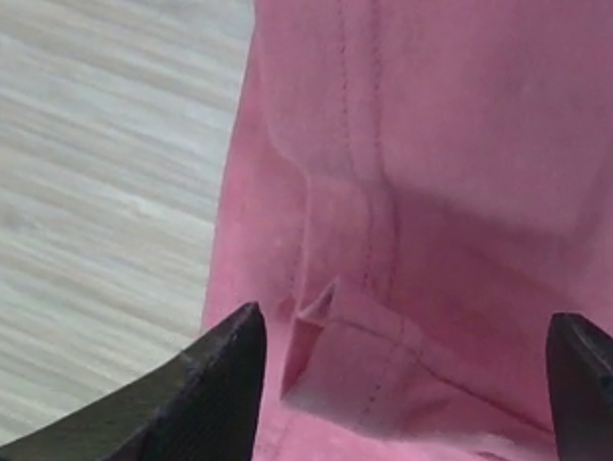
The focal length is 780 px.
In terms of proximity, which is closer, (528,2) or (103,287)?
(528,2)

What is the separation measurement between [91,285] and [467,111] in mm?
113

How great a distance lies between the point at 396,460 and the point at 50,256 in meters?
0.105

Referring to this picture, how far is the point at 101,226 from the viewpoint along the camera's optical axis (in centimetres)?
20.7

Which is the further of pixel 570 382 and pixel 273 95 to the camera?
pixel 273 95

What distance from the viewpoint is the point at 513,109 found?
0.154 meters

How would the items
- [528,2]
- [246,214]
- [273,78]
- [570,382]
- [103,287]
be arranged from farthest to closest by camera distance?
[103,287] → [246,214] → [273,78] → [528,2] → [570,382]

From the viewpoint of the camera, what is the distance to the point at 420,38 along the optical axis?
15.5 cm

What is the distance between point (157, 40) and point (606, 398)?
12.8cm

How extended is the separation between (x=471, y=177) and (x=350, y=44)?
37 millimetres

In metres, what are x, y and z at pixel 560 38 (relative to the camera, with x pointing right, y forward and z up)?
(0.050, 0.147, 0.038)

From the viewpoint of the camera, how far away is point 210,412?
11.2 cm

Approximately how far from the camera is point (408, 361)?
16.2 centimetres

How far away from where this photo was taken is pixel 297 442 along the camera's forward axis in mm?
207

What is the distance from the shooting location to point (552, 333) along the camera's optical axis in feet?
0.476

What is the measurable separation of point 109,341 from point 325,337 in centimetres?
8.3

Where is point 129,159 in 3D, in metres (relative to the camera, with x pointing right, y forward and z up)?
(-0.042, 0.197, 0.017)

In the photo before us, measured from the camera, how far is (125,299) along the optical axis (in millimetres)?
213

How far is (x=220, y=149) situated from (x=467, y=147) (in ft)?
0.196

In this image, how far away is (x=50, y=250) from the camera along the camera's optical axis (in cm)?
21.6

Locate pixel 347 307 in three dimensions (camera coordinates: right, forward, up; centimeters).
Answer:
(0.9, 16.0, -1.6)

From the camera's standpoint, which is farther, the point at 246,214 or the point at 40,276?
the point at 40,276

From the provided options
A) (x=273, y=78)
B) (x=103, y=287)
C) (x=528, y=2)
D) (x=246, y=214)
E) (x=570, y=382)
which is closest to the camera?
(x=570, y=382)
